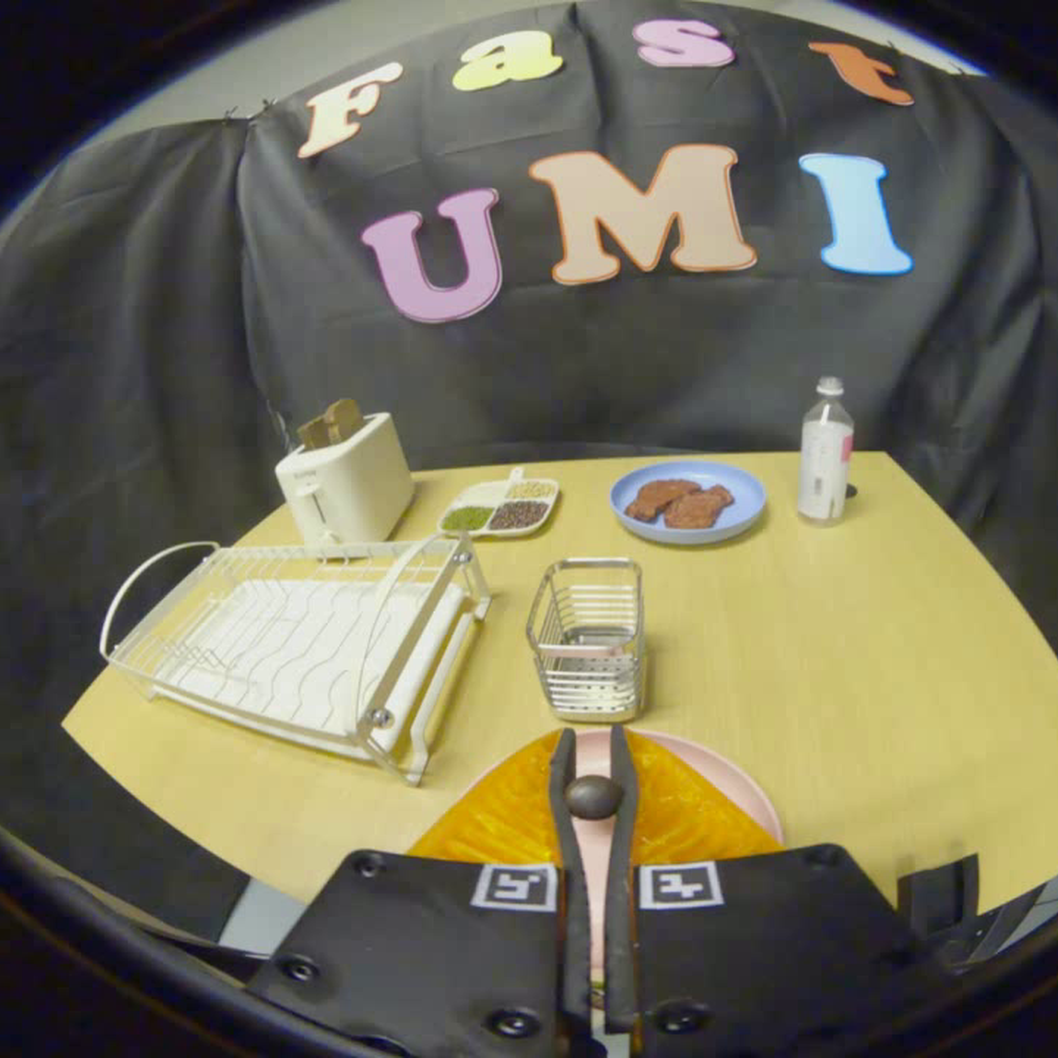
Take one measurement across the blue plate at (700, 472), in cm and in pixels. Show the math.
Physical span ≈ 21.5 cm
Opposite edges: (612, 502), (764, 502)
Apparent span = 764 − 612 = 152 px
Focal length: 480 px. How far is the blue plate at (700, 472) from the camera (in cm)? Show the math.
Distance from the camera = focal length × physical span ÷ apparent span = 480 × 21.5 ÷ 152 = 67.9 cm
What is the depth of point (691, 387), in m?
0.830
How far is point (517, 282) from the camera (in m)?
0.756
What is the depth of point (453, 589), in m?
0.512
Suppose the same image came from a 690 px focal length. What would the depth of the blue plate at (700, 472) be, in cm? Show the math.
Distance from the camera = focal length × physical span ÷ apparent span = 690 × 21.5 ÷ 152 = 97.6 cm
